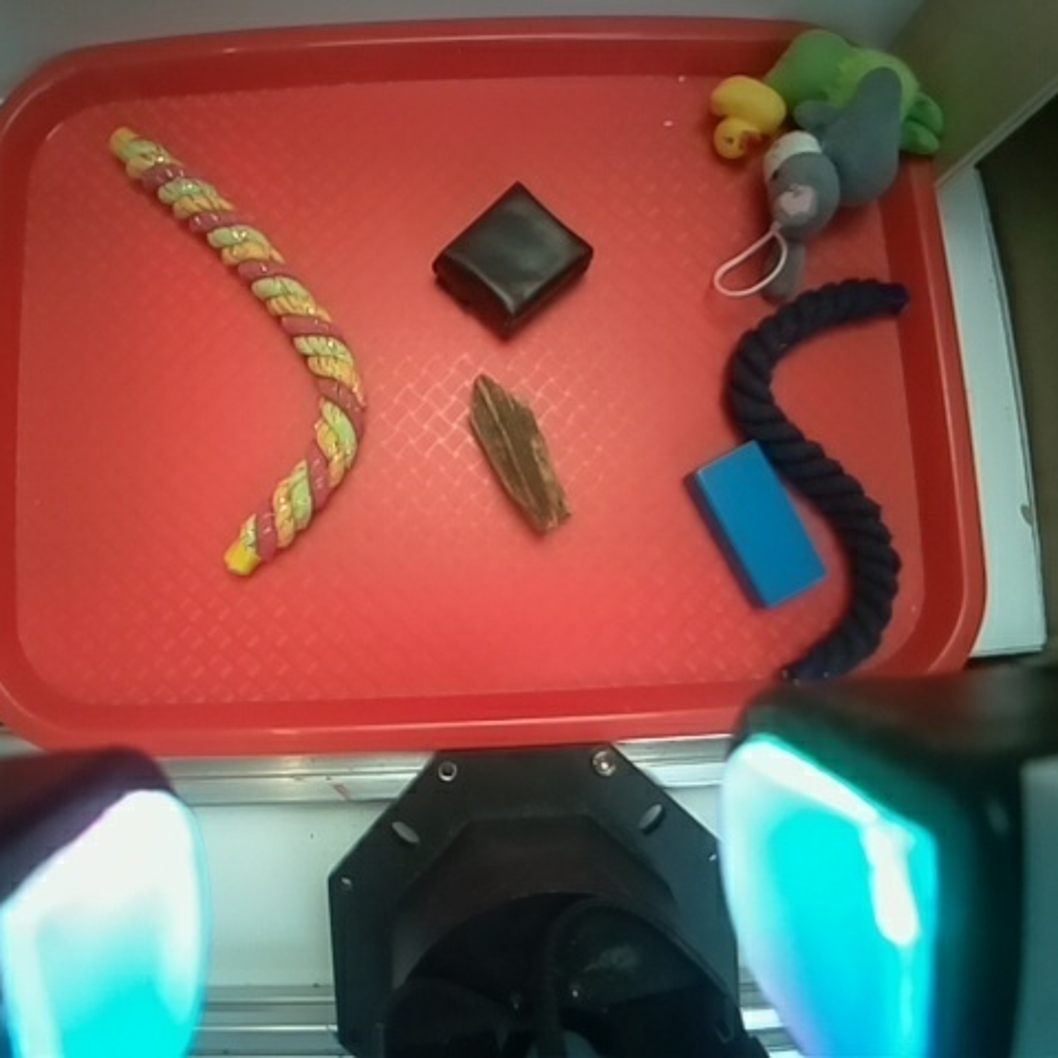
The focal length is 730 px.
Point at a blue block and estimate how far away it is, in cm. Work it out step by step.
Location: (759, 521)
Opposite edges: (718, 457), (796, 596)
Apparent size = √((796 - 718)² + (596 - 457)²) = 159 px
True size ≈ 6.3 cm
Distance = focal length × true size / apparent size = 730 × 6.3 / 159 = 28.9 cm
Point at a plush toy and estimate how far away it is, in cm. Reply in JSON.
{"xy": [834, 120], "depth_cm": 28.0}
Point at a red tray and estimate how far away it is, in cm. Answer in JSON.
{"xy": [461, 664], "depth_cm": 28.6}
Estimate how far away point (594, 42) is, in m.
0.299
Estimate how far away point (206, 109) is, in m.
0.303
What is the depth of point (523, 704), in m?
0.279
